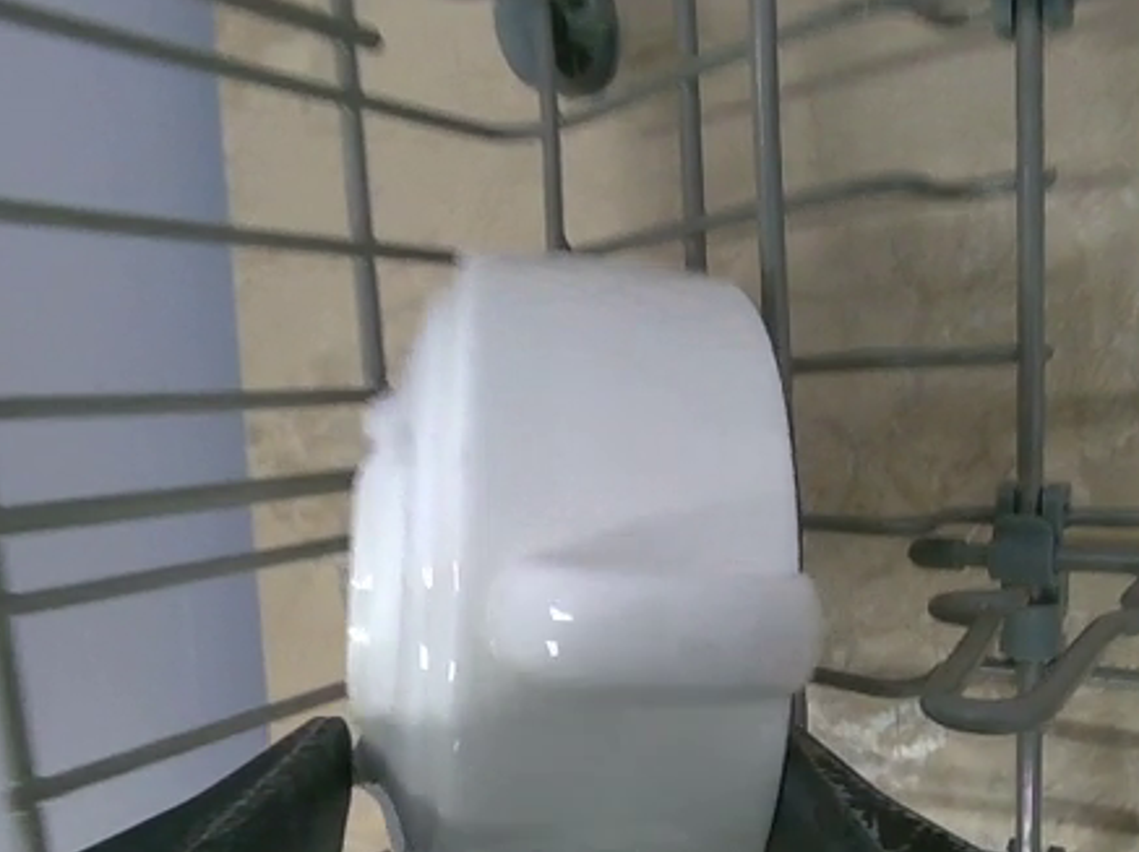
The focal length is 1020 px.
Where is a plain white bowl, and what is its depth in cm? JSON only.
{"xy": [574, 584], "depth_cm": 10.9}
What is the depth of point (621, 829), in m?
0.122
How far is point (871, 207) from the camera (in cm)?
22.7
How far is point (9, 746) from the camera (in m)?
0.152
